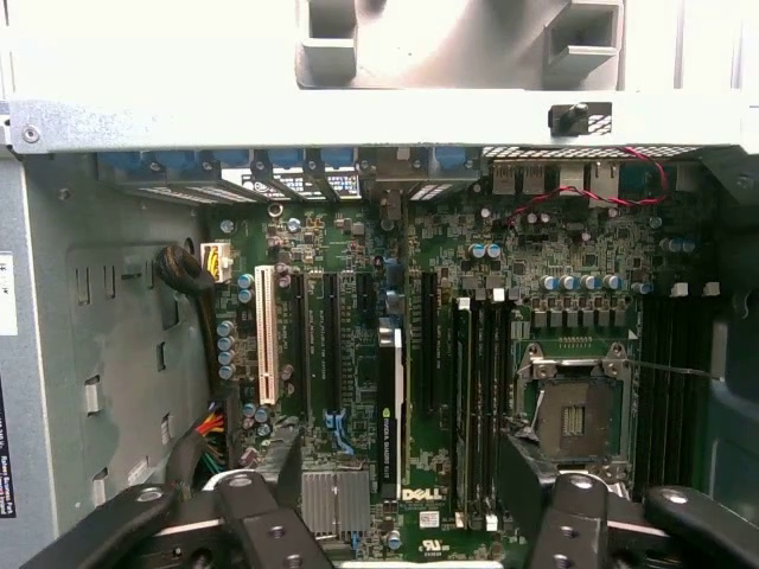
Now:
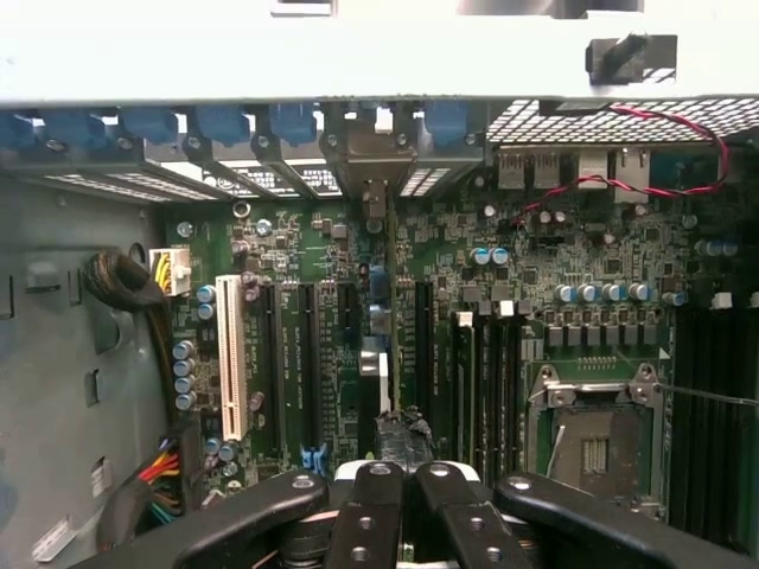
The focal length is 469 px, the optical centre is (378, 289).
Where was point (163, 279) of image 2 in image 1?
[213, 268]
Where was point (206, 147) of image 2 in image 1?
[269, 169]
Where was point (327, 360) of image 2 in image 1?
[347, 338]
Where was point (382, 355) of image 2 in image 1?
[397, 330]
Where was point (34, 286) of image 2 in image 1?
[127, 273]
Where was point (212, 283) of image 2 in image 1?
[251, 272]
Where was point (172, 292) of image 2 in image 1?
[220, 279]
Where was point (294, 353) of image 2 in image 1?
[319, 332]
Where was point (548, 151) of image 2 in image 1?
[535, 163]
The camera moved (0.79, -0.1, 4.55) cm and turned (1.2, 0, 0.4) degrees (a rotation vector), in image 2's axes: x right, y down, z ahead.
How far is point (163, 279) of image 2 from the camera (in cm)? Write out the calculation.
In image 1: (213, 268)
Lens distortion: small
Corrected for the turn = (213, 268) rotated by (-1.2, 0, -0.4) degrees = (213, 279)
Parallax in x = 213 - 163 = 50 px
Pixels from centre = 213 - 378 = -165 px
Depth = (focal length * move right - pixels from centre * move ahead) / parallax = (469 * 0.79 - (-165) * 4.55) / 50 = (370.51 - (-750.75)) / 50 = 1121.26 / 50 = 22.4 cm
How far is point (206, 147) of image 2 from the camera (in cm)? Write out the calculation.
In image 1: (269, 169)
Lens distortion: small
Corrected for the turn = (269, 169) rotated by (-1.2, 0, -0.4) degrees = (269, 180)
Parallax in x = 269 - 206 = 63 px
Pixels from centre = 269 - 378 = -109 px
Depth = (focal length * move right - pixels from centre * move ahead) / parallax = (469 * 0.79 - (-109) * 4.55) / 63 = (370.51 - (-495.95)) / 63 = 866.46 / 63 = 13.8 cm
